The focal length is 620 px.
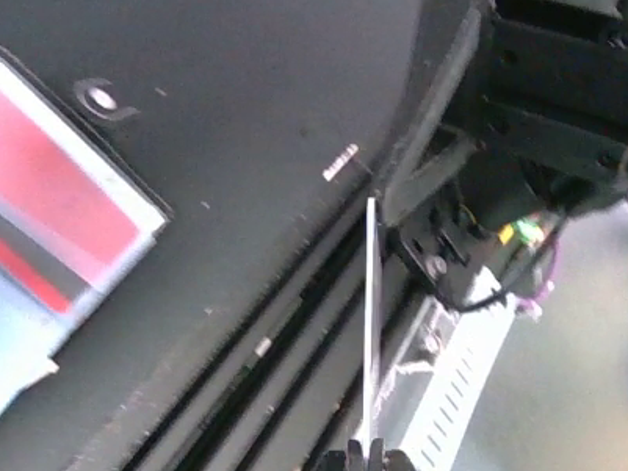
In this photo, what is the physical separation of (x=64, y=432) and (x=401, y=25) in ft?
1.27

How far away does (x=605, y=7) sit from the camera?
0.18 m

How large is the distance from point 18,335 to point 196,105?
150 millimetres

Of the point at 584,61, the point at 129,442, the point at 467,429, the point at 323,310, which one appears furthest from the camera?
the point at 467,429

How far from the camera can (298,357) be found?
12.17 inches

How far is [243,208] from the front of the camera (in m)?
0.32

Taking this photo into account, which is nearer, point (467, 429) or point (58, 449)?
point (58, 449)

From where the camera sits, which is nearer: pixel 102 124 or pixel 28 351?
pixel 28 351

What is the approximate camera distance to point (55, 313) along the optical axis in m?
0.23

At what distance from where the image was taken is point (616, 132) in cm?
19.4

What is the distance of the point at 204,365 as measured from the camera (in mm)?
277

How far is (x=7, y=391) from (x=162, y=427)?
0.07 metres

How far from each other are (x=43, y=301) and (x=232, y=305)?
89 millimetres

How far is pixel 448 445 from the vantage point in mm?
355

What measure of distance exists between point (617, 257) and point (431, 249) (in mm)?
338

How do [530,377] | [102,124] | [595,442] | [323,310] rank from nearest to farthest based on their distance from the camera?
[102,124]
[323,310]
[530,377]
[595,442]

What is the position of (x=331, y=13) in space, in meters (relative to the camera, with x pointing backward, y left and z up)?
(-0.430, -0.013, 0.152)

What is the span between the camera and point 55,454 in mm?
224

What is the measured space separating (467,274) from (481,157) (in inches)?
3.19

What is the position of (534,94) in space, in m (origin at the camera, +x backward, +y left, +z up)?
(-0.205, -0.075, 0.048)

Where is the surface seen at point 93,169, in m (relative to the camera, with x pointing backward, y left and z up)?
(-0.265, 0.092, 0.027)

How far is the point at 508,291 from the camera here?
1.477 feet

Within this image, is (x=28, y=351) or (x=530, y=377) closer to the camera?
(x=28, y=351)
